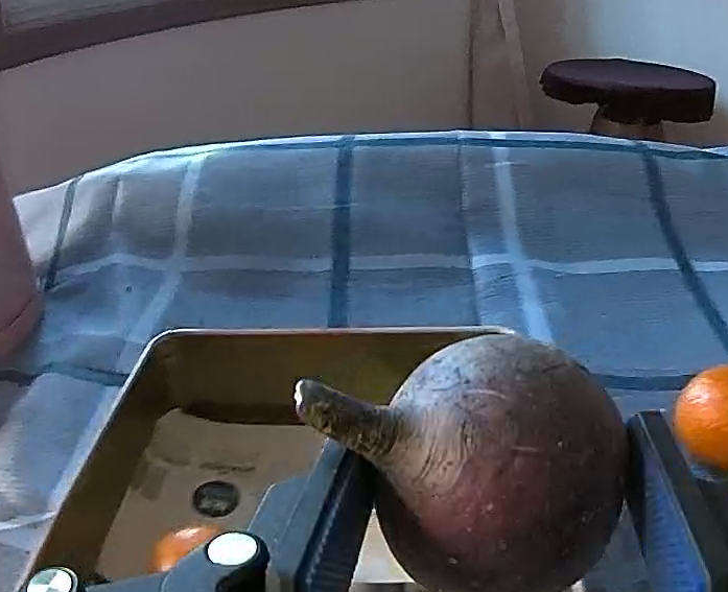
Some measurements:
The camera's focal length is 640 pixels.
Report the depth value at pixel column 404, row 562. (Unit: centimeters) The camera is 10.4cm from pixel column 404, row 562.
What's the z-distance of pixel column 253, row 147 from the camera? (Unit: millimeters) Approximately 439mm.
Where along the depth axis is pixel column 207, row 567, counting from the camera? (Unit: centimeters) Roughly 7.9cm.
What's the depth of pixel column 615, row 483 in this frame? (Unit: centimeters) Its depth is about 9.9cm.
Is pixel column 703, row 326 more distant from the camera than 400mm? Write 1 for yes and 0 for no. 0
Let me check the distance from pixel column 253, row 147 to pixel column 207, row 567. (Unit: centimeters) Around 39.0cm, point to point.
